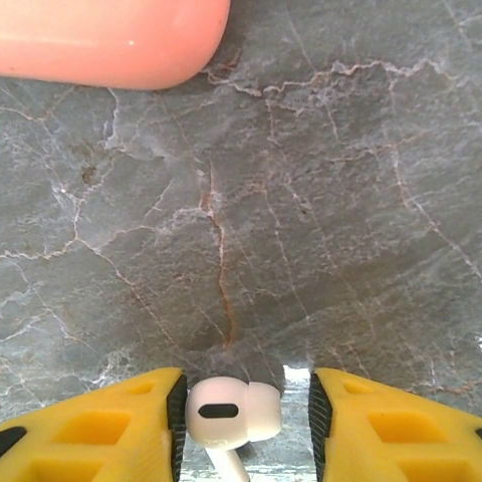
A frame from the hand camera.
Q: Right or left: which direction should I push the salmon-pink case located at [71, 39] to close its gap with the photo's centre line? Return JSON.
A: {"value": "right"}
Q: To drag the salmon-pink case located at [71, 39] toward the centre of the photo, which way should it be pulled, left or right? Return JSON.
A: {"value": "right"}
